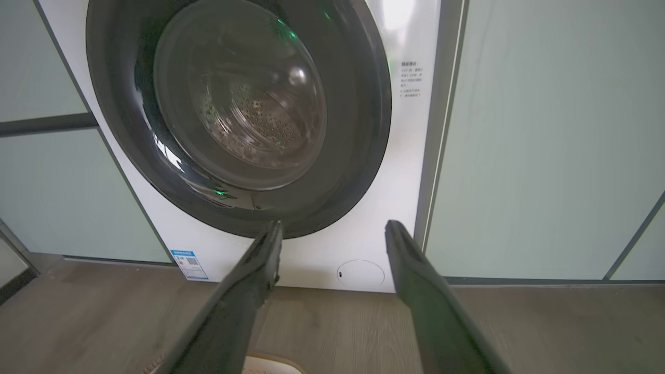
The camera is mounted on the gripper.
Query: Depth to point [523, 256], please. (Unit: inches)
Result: 21.2 inches.
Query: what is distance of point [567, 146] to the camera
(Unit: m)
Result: 0.411 meters.
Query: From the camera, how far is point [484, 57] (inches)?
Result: 14.1 inches.
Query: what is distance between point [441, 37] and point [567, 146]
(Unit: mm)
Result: 285 millimeters.
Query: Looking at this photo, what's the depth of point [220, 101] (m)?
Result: 0.434 meters.
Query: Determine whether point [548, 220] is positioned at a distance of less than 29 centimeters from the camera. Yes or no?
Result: No.
